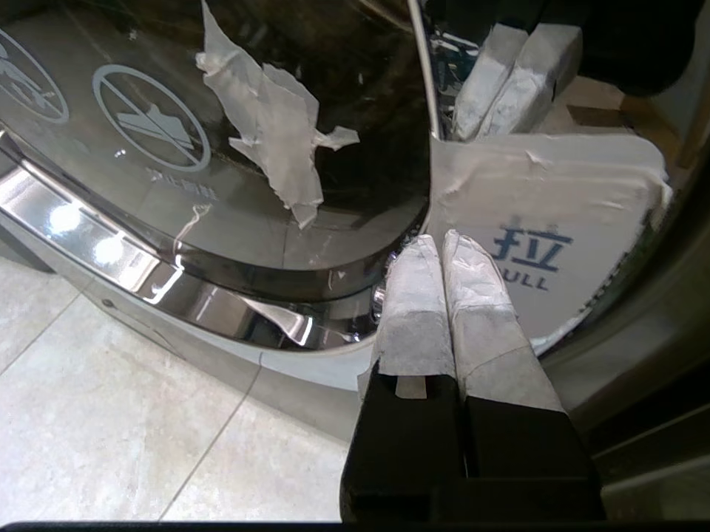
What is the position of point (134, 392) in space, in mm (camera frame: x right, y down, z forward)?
(-320, 186, 739)

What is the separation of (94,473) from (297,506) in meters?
0.28

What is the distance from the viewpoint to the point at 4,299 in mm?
832

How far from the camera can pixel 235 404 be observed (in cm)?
72.0

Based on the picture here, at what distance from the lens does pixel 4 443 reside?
71.3cm

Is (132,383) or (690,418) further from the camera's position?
(132,383)

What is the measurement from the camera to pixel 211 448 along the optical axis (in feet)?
2.27

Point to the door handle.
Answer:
(554, 222)

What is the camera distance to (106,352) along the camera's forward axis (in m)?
0.77

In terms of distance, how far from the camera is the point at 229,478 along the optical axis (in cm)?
67.0

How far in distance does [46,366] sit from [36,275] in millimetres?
172

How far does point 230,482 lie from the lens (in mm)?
666

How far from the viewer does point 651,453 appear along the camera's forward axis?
28.1cm

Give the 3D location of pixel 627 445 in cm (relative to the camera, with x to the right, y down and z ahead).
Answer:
(17.9, 11.8, 29.9)

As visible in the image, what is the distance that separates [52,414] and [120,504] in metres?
0.17

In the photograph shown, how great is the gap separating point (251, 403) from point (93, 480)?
0.22 meters
